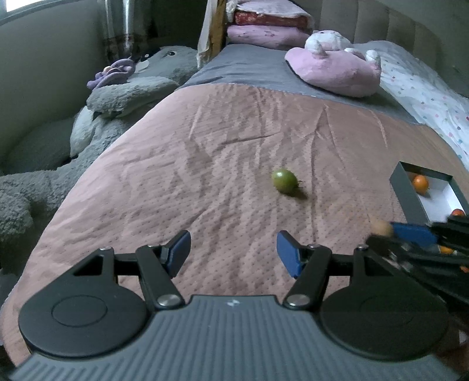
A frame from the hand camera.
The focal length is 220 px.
1. Tearing strips off a print of this image starting at its bottom, which of the brown fruit at pixel (381, 227) or the pink plush toy at pixel (336, 66) is torn away first?
The brown fruit.
2. If someone pokes the left side of the small green fruit at pixel (283, 180) from the camera's perspective, does it slide closer or farther with respect to the grey plush toy at pixel (132, 90)?
Farther.
3. If this photo were rotated 180 degrees, which side of the small green fruit at pixel (283, 180) would the brown fruit at pixel (381, 227) be on: right or left?
Left.
4. If the camera turned toward the brown fruit at pixel (381, 227) and badly overshot, from which edge of the view would the brown fruit at pixel (381, 227) leave, left or right?
Left.
